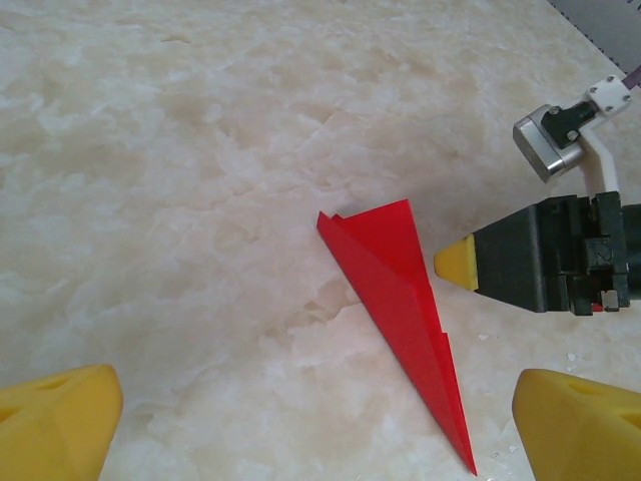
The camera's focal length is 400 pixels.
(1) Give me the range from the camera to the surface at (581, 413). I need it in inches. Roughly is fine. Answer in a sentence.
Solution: Measured from the camera, the surface at (581, 413) is 3 inches away.
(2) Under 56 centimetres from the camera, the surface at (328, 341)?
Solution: yep
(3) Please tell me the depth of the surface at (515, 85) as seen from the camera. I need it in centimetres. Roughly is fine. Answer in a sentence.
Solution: The range from the camera to the surface at (515, 85) is 50 centimetres.
